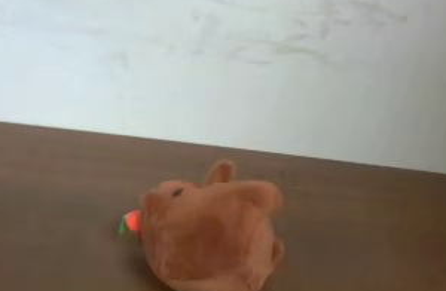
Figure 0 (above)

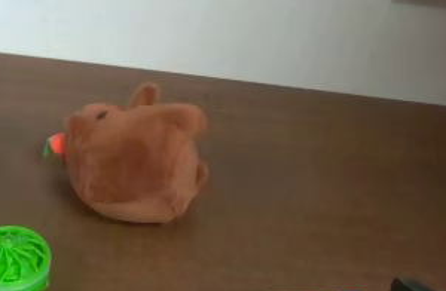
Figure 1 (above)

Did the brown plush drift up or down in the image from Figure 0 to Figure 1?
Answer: Up
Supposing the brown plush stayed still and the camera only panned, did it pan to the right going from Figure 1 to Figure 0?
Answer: No
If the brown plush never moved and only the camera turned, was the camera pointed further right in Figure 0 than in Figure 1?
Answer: No
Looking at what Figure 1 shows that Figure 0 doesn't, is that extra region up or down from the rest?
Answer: Down
